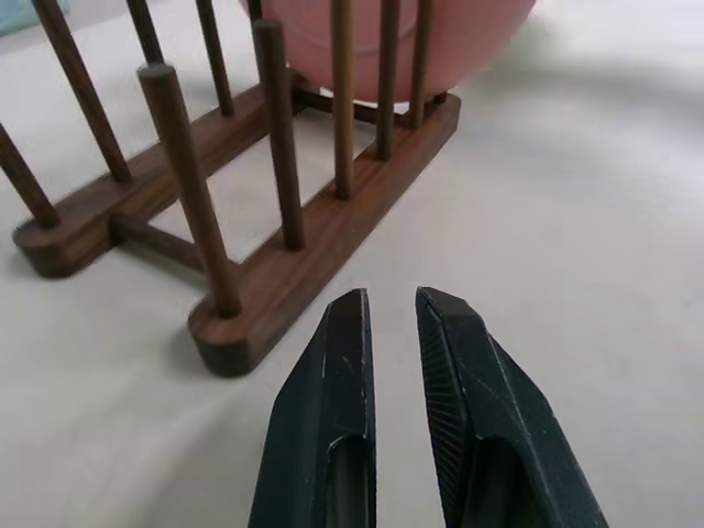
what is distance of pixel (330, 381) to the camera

approx. 2.6 inches

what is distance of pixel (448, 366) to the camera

approx. 2.7 inches

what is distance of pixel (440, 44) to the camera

approx. 8.1 inches

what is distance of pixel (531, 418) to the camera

approx. 2.4 inches

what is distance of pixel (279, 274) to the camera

approx. 6.1 inches

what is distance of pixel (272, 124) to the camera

approx. 5.2 inches

